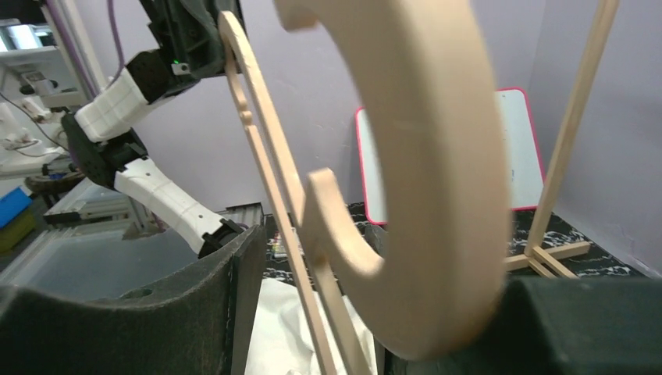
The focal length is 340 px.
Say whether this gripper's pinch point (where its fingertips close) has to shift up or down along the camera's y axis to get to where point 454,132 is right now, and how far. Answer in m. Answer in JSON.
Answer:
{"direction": "up", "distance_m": 0.024}

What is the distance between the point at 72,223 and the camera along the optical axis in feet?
3.086

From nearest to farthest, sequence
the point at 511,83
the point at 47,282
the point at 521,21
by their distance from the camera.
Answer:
the point at 47,282, the point at 521,21, the point at 511,83

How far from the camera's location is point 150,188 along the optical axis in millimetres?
575

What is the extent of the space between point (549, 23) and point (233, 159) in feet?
2.735

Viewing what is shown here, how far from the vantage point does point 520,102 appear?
2.658 feet

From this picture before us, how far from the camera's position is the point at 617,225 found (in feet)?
2.274

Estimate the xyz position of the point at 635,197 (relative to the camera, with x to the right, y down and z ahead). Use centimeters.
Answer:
(59.3, 1.2, 65.2)

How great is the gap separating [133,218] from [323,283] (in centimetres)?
90.0

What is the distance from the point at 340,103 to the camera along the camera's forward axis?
2.756ft

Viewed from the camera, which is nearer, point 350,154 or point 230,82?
point 230,82

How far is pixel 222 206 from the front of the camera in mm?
936

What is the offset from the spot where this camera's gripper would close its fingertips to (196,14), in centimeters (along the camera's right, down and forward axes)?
(-10.6, -16.6, 13.4)

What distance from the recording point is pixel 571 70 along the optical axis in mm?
752

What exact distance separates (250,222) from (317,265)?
78.5cm

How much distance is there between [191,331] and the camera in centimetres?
6.6

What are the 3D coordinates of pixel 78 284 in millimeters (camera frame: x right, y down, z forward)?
(-542, 201, 716)

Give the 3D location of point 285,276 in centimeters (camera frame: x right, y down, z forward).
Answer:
(-9.4, 17.4, 69.0)

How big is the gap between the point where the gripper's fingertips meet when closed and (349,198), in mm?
819

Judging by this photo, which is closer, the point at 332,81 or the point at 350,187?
the point at 332,81

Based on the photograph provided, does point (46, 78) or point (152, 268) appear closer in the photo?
point (152, 268)

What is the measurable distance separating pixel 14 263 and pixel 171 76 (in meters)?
0.753

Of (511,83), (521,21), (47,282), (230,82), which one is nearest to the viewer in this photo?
(230,82)

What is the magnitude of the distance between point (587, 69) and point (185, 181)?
34.23 inches

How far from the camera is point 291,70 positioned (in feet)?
2.595

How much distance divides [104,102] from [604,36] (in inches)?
28.46

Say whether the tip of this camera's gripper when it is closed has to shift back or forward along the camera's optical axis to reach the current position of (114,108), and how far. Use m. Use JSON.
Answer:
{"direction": "forward", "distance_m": 0.348}
